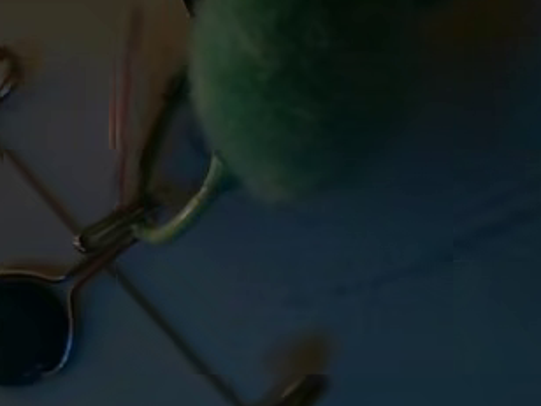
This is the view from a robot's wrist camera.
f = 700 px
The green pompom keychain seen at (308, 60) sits 0.067 metres from the camera.
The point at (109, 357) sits 0.164 metres from the camera.
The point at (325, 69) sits 0.068 metres from the camera.
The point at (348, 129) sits 0.071 metres from the camera.
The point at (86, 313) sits 0.165 metres from the camera.
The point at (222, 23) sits 0.069 metres from the camera.
